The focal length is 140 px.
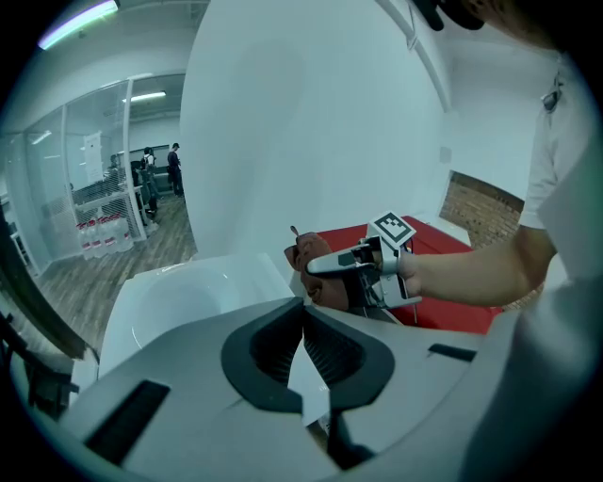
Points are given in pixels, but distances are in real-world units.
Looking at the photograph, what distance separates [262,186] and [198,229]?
221 mm

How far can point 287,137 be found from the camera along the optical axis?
0.36 metres

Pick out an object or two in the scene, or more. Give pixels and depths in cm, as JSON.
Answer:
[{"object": "cloth", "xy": [310, 253], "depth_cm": 25.0}]

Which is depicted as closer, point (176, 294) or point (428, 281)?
point (176, 294)

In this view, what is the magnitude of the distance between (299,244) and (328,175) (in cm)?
35.8

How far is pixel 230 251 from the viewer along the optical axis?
0.43m

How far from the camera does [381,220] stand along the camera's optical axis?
229 mm

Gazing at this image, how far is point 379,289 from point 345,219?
1.698ft

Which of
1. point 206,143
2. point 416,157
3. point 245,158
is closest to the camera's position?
point 206,143

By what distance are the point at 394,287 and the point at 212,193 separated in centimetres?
44.5

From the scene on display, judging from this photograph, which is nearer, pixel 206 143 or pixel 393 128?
pixel 206 143

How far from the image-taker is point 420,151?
837mm

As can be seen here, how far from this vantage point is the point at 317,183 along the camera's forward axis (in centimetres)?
49.4

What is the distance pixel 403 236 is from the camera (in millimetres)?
207

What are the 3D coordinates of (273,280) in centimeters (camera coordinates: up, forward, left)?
(-7.3, 23.7, 4.8)

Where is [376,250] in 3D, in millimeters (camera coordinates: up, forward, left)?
(-21, 216, -122)

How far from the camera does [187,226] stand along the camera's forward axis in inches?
79.55

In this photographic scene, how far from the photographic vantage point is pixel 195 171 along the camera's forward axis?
28.4 cm
